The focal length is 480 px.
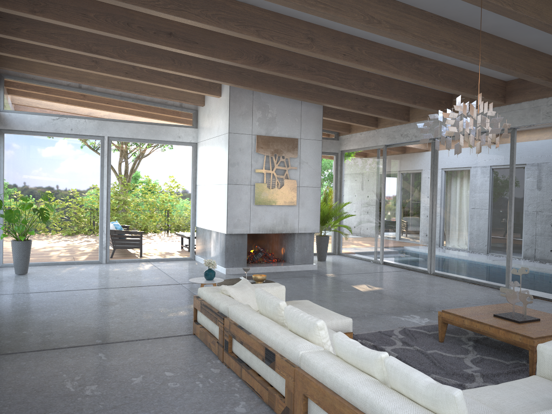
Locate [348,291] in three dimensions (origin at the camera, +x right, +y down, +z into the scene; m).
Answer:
(1.17, 1.36, 7.72)

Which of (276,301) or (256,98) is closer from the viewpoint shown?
(276,301)

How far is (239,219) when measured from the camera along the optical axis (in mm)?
9150

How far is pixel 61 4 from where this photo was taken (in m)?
6.10

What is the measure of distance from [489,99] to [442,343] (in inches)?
181

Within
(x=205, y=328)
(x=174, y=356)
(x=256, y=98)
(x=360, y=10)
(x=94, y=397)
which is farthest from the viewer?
(x=256, y=98)

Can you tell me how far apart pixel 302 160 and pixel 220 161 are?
1.64m

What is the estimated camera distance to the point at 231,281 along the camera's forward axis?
19.4 ft

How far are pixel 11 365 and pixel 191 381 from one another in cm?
162

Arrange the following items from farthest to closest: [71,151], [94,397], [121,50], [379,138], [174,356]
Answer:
[379,138] > [71,151] > [121,50] > [174,356] > [94,397]

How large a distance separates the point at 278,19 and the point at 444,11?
2.01m

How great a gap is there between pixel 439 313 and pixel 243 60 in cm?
454

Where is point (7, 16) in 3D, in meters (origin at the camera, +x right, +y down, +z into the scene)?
(-3.86, -2.73, 6.87)

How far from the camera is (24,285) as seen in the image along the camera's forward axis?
24.7 ft

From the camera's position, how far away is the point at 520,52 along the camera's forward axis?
638 cm

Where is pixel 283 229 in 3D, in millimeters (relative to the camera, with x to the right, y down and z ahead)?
(157, 448, 9574)

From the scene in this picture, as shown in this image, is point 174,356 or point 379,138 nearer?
point 174,356

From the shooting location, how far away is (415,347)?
4.79 m

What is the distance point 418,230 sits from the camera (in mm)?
10036

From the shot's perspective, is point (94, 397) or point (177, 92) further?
point (177, 92)

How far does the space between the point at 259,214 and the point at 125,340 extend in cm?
479

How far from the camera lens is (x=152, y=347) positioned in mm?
4666

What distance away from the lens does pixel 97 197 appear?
10064 millimetres
